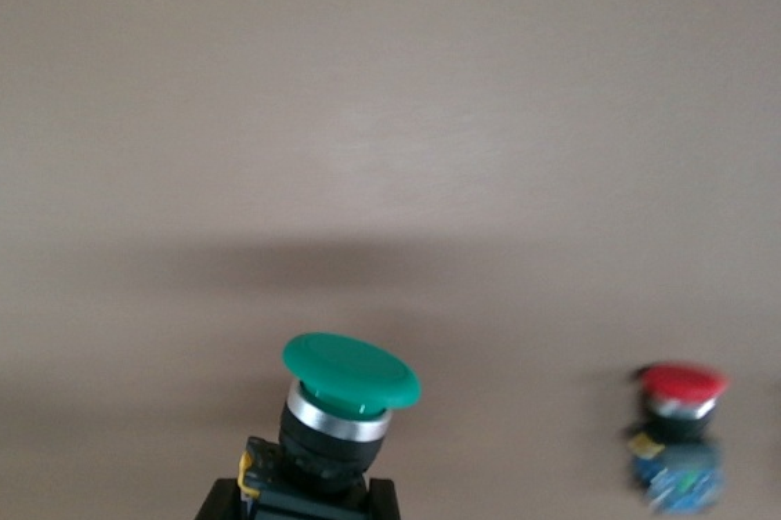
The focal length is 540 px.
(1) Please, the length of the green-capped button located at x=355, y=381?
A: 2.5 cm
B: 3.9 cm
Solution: B: 3.9 cm
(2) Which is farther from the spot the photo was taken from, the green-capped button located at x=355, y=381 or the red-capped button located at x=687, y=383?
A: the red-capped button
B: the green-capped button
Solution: A: the red-capped button
